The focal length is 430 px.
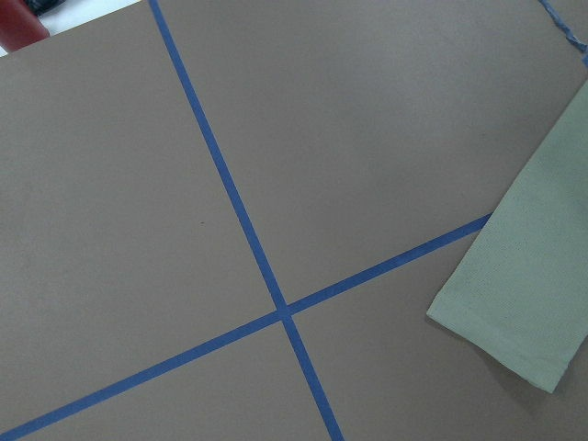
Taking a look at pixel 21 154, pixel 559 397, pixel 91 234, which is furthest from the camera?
pixel 21 154

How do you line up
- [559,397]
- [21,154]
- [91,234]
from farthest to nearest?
[21,154] → [91,234] → [559,397]

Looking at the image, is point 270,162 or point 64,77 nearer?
point 270,162

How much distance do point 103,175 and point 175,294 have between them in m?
0.149

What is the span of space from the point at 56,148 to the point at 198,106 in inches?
6.18

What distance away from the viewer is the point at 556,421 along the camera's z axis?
35.8 cm

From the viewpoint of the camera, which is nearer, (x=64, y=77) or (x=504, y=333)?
(x=504, y=333)

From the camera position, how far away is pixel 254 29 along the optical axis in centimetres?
48.1

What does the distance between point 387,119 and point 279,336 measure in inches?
9.56

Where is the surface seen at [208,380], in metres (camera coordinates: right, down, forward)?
(-0.077, 0.141, 0.381)

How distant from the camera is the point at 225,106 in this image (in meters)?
0.456

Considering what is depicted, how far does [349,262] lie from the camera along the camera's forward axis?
0.404m

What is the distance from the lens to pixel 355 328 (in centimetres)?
38.7

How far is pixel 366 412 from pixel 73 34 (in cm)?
51.1

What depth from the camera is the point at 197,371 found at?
384 mm

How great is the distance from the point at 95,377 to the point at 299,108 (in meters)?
0.326

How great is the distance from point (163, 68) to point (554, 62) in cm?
42.2

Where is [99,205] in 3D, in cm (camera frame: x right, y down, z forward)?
(-19.7, -1.8, 43.2)

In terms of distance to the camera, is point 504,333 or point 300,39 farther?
point 300,39

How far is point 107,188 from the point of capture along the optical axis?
43.7 centimetres

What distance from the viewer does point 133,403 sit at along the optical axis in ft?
1.245

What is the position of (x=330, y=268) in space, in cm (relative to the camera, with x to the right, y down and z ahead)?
(3.4, 4.3, 40.3)

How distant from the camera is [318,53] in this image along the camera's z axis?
1.535 ft
